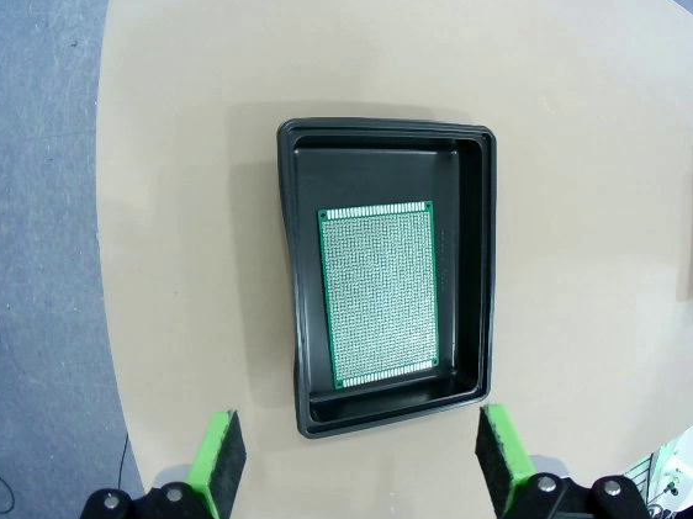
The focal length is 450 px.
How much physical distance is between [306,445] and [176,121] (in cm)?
22.9

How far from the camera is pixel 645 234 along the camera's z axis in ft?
1.26

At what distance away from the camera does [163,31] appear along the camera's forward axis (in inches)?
9.04

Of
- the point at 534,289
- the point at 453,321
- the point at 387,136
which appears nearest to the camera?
the point at 387,136

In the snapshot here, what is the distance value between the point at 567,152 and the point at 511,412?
0.23 meters

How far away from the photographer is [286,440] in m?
0.29

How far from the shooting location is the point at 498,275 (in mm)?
326

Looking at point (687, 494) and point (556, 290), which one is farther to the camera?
point (687, 494)

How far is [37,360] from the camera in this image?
3.183 feet

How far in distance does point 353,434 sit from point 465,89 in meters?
0.26

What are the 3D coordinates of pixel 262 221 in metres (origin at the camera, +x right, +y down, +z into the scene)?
(-0.051, -0.023, 0.265)

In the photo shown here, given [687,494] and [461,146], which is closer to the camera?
[461,146]

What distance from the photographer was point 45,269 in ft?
3.14

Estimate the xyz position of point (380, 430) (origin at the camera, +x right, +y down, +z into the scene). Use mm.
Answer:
(24, 125, 309)

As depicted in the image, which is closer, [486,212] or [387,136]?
[387,136]

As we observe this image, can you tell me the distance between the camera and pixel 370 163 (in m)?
0.28

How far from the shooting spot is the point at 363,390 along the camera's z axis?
297 millimetres

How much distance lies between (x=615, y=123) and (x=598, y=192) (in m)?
0.07

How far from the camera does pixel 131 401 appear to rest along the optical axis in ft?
0.82

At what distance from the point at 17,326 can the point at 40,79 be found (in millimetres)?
642

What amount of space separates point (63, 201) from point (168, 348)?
3.093 feet

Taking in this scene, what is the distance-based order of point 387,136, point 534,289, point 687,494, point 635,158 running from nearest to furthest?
point 387,136
point 534,289
point 635,158
point 687,494

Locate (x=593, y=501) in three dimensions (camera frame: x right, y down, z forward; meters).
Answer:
(0.061, 0.060, 0.087)
